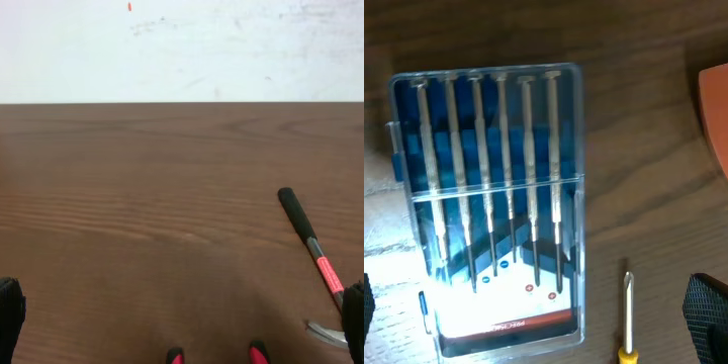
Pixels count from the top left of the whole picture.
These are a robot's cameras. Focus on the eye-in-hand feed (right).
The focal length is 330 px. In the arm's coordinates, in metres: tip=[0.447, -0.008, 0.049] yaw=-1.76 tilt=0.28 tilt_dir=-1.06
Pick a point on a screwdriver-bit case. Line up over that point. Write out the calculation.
Screwdriver-bit case: at (486, 202)
Going straight down, the gripper lands at: (500, 231)
Error right in the picture ≈ -0.006 m
Error up in the picture ≈ 0.014 m
Picture right, in the arm's axes = (cos(yaw), sin(yaw)) = (cos(-1.76), sin(-1.76)) = (-0.188, -0.982)
Picture up, in the arm's axes = (-sin(yaw), cos(yaw)) = (0.982, -0.188)
Move = error right * picture right + error up * picture up = -0.006 * (-0.188, -0.982) + 0.014 * (0.982, -0.188) = (0.015, 0.003) m
Goal = tip + move = (0.447, -0.008) + (0.015, 0.003) = (0.462, -0.005) m
Distance to move = sqrt(0.015^2 + 0.003^2) = 0.015 m
Lined up before moving (within 0.02 m)? 0.015 < 0.02, so yes
